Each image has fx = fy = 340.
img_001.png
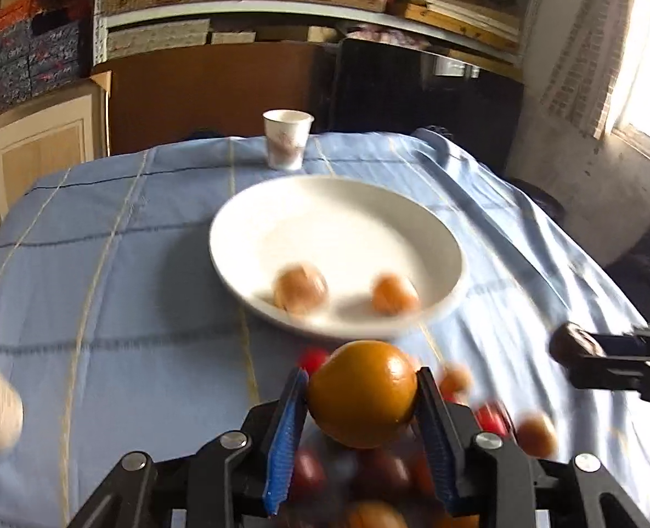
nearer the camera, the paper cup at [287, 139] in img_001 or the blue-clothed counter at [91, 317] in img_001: blue-clothed counter
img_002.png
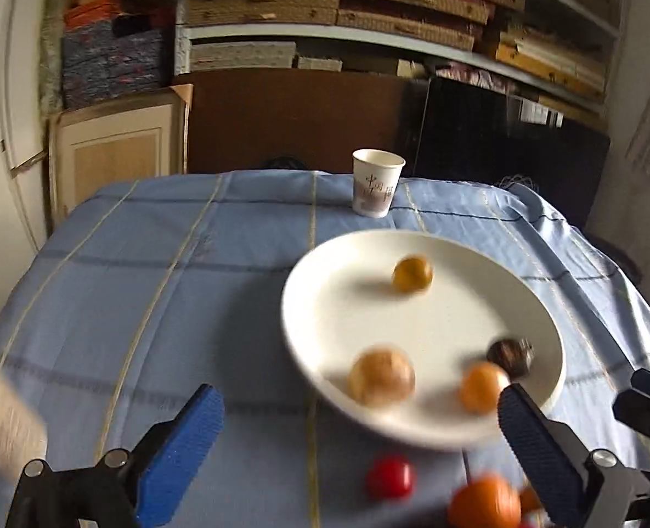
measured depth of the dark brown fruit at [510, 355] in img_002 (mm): 242
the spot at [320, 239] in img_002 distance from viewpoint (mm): 421
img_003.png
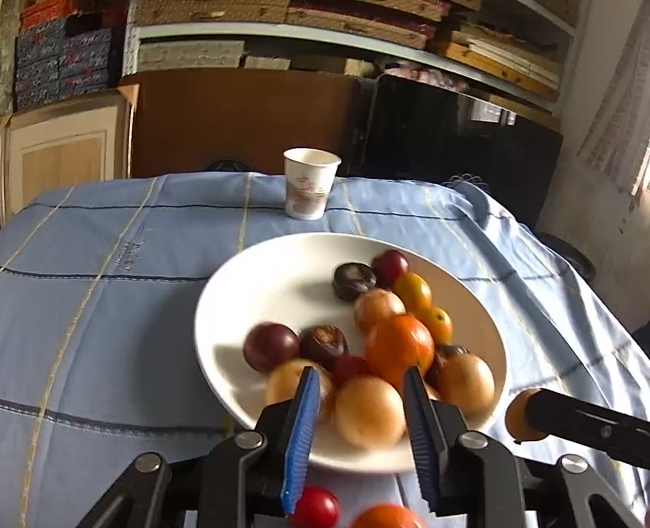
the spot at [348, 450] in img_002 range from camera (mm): 204
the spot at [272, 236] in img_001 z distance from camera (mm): 367
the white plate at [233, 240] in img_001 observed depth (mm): 332
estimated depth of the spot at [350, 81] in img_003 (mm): 1127
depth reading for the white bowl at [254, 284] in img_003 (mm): 305
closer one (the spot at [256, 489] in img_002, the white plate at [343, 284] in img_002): spot at [256, 489] in img_002
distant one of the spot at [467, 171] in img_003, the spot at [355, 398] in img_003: spot at [467, 171] in img_003
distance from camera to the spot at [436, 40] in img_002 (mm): 1036
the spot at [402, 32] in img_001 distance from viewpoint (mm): 1231
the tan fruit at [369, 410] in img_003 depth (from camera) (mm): 181
